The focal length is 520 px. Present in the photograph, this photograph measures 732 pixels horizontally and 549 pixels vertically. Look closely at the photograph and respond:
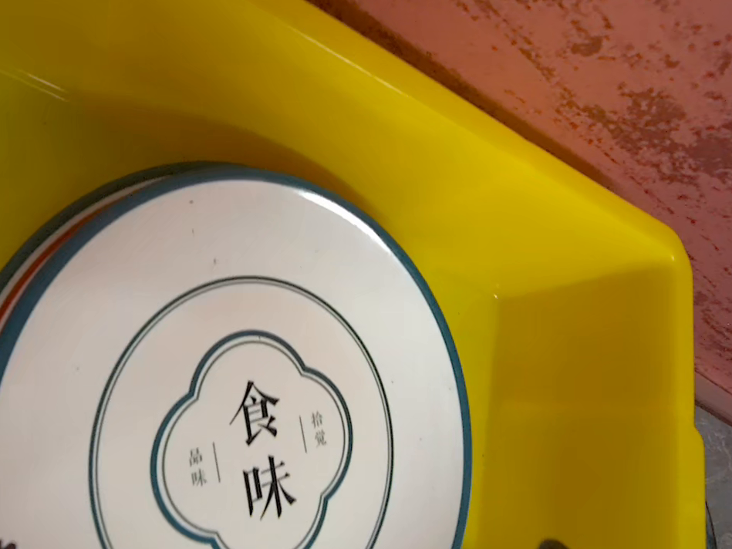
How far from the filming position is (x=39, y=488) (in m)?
0.136

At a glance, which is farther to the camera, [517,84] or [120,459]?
[517,84]

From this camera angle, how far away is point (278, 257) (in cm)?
19.9

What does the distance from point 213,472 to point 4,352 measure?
0.255ft

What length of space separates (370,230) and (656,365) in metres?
0.133

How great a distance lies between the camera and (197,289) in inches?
7.02

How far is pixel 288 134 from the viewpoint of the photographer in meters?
0.196

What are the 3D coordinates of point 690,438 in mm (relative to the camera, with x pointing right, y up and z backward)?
(128, -62, -236)

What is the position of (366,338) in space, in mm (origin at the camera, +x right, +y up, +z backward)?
(-2, -25, -219)

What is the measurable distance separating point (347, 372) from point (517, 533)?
125mm

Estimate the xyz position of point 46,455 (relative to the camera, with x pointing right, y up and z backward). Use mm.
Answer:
(-93, -50, -138)

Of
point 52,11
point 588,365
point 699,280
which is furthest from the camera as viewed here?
point 699,280

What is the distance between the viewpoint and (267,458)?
18.7 centimetres

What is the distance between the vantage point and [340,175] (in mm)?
218

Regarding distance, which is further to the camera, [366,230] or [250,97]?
[366,230]

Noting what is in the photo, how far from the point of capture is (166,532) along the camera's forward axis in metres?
0.162

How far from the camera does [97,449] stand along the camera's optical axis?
0.496 ft

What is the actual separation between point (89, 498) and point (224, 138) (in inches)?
5.18

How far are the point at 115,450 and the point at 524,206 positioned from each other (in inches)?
6.93

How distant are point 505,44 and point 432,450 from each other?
6.24 inches

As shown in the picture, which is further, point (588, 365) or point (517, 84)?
point (588, 365)

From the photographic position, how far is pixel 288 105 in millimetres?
181

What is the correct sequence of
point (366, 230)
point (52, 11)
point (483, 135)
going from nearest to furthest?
point (52, 11) < point (483, 135) < point (366, 230)
